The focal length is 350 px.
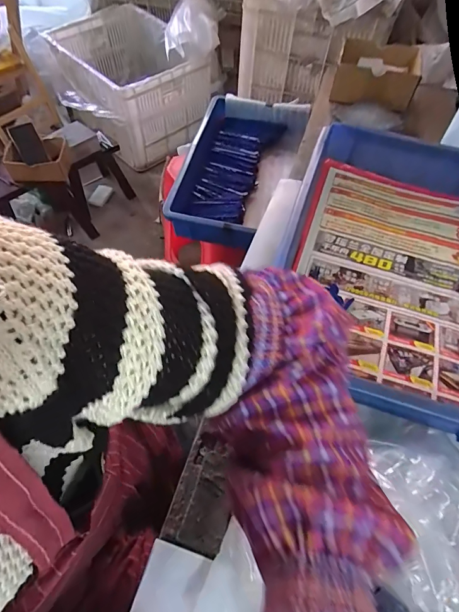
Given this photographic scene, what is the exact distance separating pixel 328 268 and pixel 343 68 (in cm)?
45.8

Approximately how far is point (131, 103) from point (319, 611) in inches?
57.30

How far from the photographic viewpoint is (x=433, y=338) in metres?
0.438

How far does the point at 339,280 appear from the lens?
1.585 ft

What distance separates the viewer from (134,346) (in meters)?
0.168

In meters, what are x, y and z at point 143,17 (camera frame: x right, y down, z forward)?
(-0.373, -1.252, 1.512)

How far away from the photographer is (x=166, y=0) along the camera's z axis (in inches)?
66.52

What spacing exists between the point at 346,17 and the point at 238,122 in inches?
17.88

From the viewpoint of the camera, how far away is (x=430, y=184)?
57.8cm

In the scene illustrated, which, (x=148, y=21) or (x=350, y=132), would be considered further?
(x=148, y=21)

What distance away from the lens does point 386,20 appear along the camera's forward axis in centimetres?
96.9

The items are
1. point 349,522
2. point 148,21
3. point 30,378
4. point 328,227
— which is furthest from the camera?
point 148,21

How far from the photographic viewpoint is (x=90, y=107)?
133.3cm

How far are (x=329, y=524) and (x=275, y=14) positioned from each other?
131.5 cm

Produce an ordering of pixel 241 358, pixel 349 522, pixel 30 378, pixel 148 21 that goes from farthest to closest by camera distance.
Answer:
pixel 148 21, pixel 241 358, pixel 349 522, pixel 30 378

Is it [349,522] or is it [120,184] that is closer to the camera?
[349,522]

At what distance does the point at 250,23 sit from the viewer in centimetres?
108.9

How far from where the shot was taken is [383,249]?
0.514 metres

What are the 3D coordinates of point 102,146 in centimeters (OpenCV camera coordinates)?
(-45.6, -57.3, 125.7)

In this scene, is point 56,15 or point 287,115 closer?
point 287,115

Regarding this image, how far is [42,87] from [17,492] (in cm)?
188.3

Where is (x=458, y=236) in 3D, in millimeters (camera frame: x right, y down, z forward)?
(343, -105, 531)

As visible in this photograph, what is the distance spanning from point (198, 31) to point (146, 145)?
0.444 m
